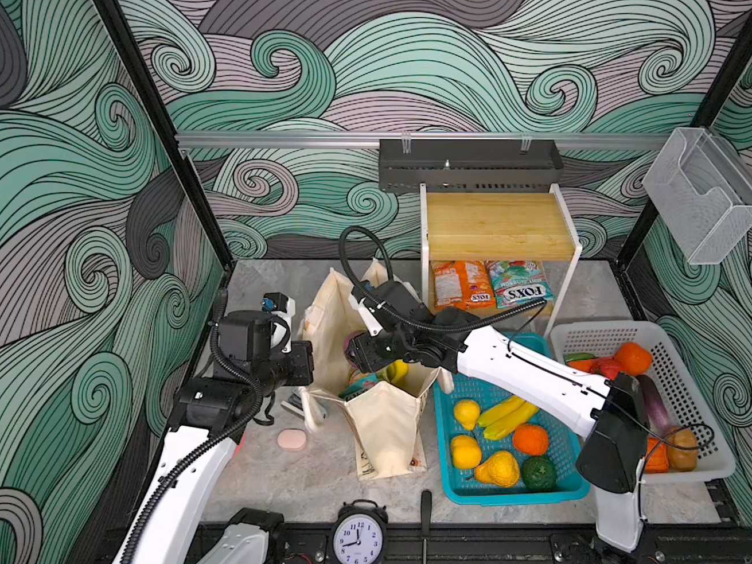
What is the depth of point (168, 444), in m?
0.454
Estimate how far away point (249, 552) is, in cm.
59.9
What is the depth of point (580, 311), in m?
1.122
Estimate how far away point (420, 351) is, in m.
0.566
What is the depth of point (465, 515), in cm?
80.2
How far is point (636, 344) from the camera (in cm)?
98.0
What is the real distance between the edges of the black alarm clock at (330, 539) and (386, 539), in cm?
10.2
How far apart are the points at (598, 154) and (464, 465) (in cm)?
79.2
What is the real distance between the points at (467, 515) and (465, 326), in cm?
45.0
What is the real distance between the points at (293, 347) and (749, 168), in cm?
92.6
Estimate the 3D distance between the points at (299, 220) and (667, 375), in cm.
98.9
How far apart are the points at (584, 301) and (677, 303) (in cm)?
21.5
